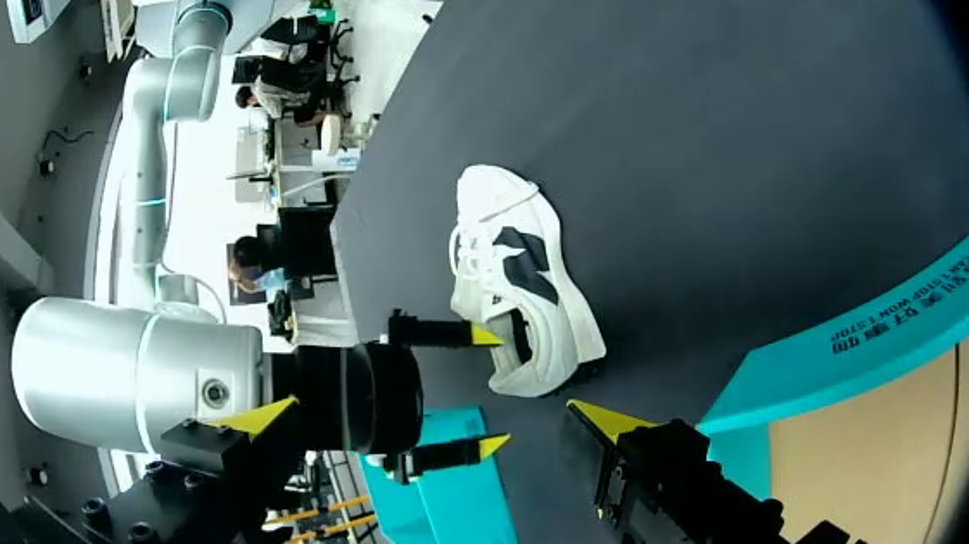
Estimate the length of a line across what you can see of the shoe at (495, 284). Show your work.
Physical span ≈ 13.2 cm
Opposite edges: (452, 301), (564, 260)
Span in the image = √((564 - 452)² + (301 - 260)²) = 119 px
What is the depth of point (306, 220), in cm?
210.4
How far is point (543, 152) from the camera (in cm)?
40.1
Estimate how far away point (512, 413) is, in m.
0.49
